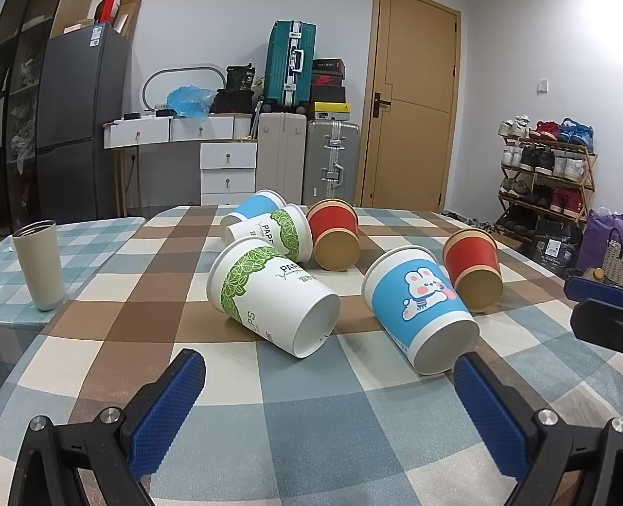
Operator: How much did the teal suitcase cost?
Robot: Can't tell from the photo.
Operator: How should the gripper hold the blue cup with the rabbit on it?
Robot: Gently, so it doesn't get crushed.
Operator: how far between the red cup at (473, 271) and pixel (404, 124)
(Unit: cm)
Robot: 265.7 centimeters
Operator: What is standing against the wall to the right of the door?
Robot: A rack full of shoes.
Operator: Please report the distance between the lens and the red cup at (473, 271). (Unit: cm)
Robot: 26.0 centimeters
Operator: Pixel (555, 340) is how far from pixel (243, 472) in cm?
Robot: 30.3 centimeters
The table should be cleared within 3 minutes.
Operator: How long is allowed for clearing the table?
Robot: 3 minutes
Operator: How far is the shoe rack at (548, 169) away from the blue rabbit cup at (417, 308) in cm?
Robot: 193.3 centimeters
